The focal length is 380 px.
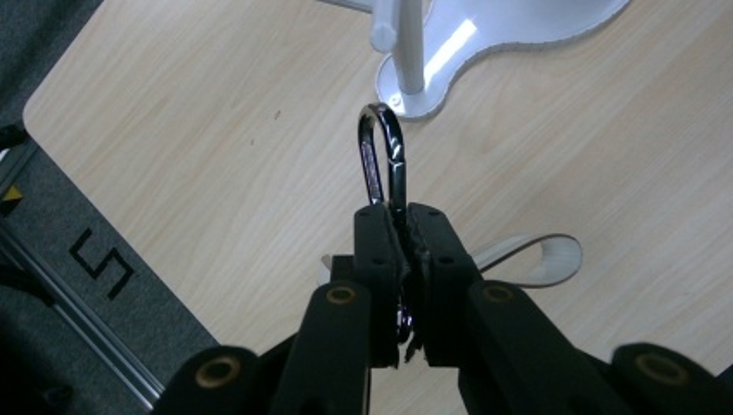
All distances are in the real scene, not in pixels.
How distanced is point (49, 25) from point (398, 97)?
4.312 ft

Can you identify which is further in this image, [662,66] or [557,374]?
[662,66]

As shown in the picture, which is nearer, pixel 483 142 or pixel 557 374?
pixel 557 374

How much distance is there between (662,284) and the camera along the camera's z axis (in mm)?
285

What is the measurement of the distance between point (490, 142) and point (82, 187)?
1.252 ft

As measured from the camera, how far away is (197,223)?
0.343 metres

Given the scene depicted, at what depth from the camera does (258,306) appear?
13.19 inches

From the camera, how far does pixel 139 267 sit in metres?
1.046

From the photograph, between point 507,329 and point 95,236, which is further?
point 95,236

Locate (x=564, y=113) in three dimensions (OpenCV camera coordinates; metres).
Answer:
(0.155, -0.074, 0.293)

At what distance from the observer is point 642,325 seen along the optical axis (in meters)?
0.288

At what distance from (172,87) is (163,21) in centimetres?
6.1

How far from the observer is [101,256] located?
1062 millimetres

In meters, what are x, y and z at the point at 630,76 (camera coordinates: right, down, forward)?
(0.202, -0.100, 0.285)

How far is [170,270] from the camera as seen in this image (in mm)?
348

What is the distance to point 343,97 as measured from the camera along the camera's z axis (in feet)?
1.049

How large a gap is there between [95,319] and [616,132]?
130.1 centimetres
